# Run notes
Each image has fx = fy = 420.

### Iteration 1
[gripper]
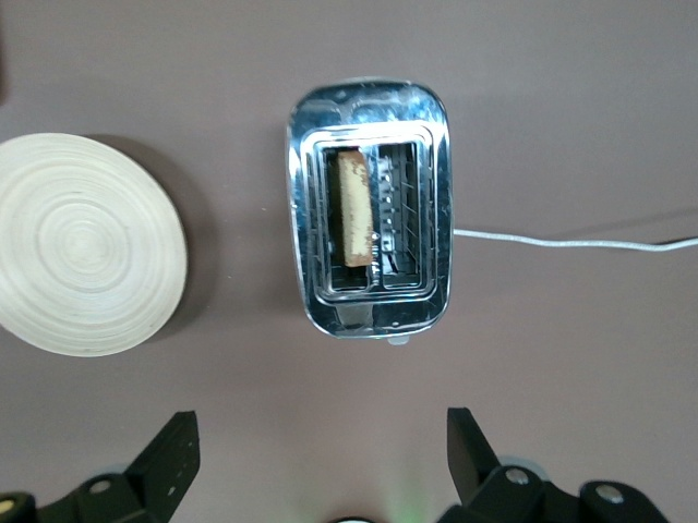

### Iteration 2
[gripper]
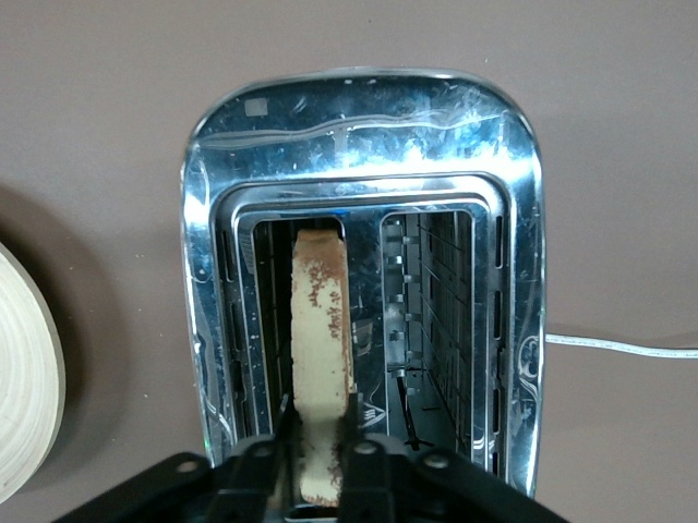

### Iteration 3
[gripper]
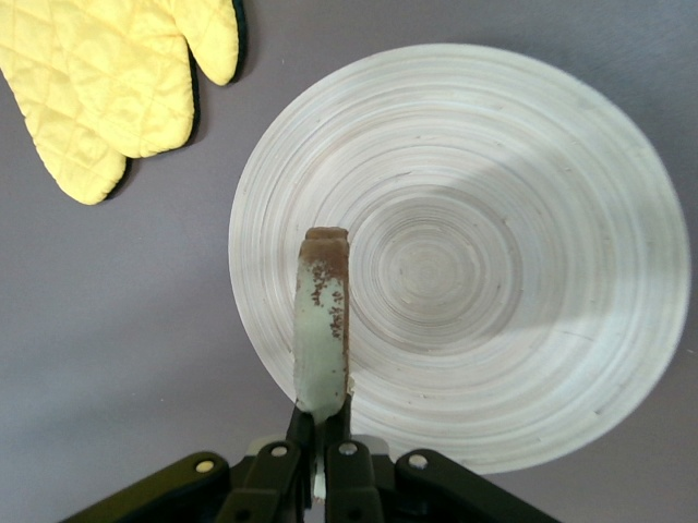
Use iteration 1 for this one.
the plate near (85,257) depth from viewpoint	23 inches.
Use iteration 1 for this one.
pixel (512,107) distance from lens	22 inches.
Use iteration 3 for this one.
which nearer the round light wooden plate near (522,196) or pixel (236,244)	The round light wooden plate near (522,196).
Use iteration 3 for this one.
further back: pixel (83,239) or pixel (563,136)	Pixel (83,239).
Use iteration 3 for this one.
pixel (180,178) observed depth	15 inches.
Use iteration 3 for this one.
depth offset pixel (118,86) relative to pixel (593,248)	3 inches.
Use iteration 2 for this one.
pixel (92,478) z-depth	15 inches.
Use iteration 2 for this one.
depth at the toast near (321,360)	6 inches.
